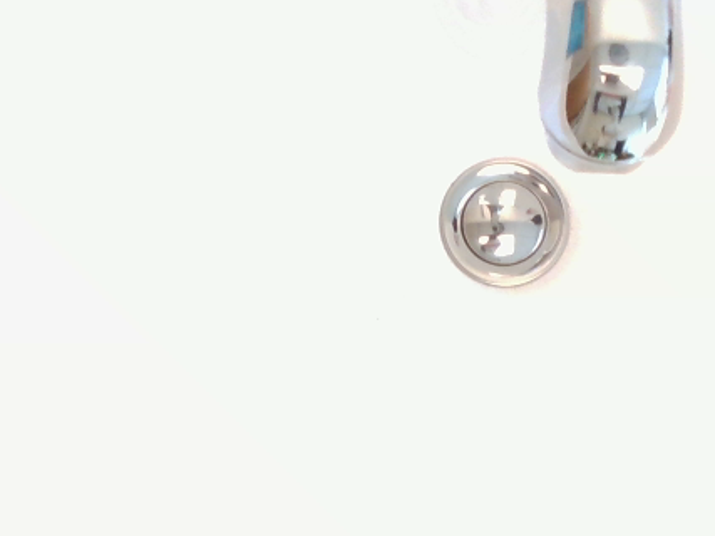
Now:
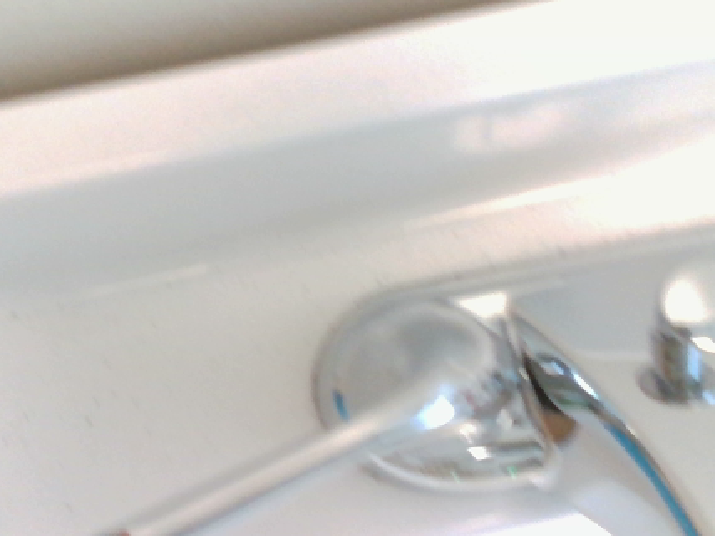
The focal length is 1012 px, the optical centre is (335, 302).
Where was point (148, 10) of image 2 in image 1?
out of view
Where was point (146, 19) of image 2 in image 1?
out of view
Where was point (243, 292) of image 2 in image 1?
out of view
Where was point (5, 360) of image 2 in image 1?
out of view
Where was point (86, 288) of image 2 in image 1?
out of view
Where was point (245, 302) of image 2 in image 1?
out of view
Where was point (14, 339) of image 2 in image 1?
out of view
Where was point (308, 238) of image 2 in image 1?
out of view
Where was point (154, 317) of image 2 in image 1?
out of view
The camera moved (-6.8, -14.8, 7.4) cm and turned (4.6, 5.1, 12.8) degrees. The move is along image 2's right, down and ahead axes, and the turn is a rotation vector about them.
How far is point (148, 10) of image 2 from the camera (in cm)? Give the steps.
Same point in image 1: out of view, so can't triangulate
Depth ≈ 29.2 cm
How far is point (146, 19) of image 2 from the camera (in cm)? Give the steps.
Same point in image 1: out of view, so can't triangulate
Depth ≈ 29.3 cm
